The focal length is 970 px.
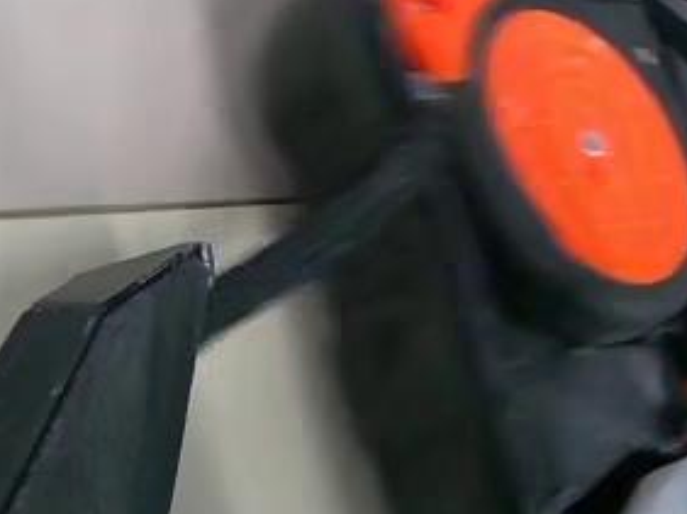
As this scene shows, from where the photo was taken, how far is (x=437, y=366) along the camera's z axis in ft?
0.41

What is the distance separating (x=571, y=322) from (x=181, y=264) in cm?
5.8

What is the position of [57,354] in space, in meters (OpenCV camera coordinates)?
(-0.021, 0.007, 0.075)

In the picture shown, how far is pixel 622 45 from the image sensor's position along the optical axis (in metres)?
0.17

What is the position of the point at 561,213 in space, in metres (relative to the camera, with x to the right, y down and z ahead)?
(0.031, -0.006, 0.134)

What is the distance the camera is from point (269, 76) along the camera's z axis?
0.500ft

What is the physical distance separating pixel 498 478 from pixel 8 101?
0.08 meters

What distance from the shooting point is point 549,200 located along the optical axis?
5.24 inches

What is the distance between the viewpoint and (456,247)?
4.96 inches

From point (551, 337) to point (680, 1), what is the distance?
0.10m

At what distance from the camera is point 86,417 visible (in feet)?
0.24

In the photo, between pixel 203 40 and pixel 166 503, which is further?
pixel 203 40

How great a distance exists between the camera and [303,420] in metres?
0.13

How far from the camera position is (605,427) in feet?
0.43

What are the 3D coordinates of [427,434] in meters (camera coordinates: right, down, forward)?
(0.011, 0.023, 0.128)

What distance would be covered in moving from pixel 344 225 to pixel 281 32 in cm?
4.0

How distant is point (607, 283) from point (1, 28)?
0.09 meters

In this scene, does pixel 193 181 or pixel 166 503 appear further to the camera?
pixel 193 181

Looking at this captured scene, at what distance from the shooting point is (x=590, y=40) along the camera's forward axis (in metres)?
0.16

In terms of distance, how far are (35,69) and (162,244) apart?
0.03 metres
